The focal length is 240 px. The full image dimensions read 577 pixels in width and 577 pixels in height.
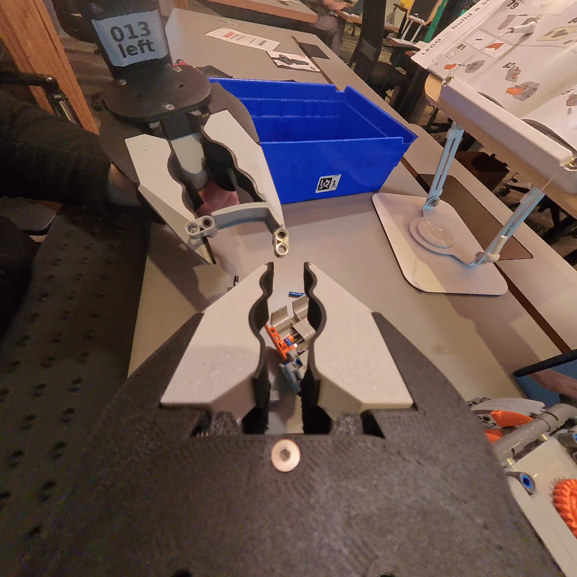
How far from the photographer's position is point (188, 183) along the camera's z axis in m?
0.18

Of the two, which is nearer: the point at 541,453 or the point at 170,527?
the point at 170,527

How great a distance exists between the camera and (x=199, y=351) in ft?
0.25

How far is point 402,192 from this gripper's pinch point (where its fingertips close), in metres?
0.43

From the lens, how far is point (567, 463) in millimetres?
128

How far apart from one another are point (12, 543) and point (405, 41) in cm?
350.7

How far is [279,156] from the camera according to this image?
31.4cm

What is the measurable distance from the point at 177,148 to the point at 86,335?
17.5cm

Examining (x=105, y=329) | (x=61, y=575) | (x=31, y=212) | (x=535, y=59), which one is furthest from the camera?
(x=31, y=212)

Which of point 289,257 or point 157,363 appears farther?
point 289,257

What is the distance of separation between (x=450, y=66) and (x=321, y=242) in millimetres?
289

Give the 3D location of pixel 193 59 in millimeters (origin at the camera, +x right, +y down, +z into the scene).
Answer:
(-309, -750, 791)

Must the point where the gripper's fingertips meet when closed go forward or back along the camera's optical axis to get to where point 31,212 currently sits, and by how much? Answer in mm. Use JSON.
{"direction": "forward", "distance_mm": 314}

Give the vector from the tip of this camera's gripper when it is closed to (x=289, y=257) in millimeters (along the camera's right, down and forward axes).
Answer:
(1, -28, 179)

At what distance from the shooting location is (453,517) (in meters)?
0.04

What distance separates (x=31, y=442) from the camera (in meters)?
0.17

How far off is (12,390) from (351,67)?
3.23 m

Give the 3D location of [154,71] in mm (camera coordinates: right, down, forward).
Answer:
(-98, -159, 177)

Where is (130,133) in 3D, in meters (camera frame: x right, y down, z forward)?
(-0.104, -0.102, 0.160)

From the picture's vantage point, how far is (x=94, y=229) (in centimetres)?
28.0

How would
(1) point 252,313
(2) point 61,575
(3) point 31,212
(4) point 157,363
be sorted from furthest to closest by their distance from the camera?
(3) point 31,212
(1) point 252,313
(4) point 157,363
(2) point 61,575

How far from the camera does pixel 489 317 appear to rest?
32.5 cm

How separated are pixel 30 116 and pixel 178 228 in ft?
0.97

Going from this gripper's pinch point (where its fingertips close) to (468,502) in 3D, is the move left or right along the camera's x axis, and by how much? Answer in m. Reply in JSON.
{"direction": "right", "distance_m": 0.032}

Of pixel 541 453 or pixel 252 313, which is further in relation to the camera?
pixel 541 453

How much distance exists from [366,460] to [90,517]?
5.1 cm

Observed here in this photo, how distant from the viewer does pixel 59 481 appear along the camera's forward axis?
0.512ft
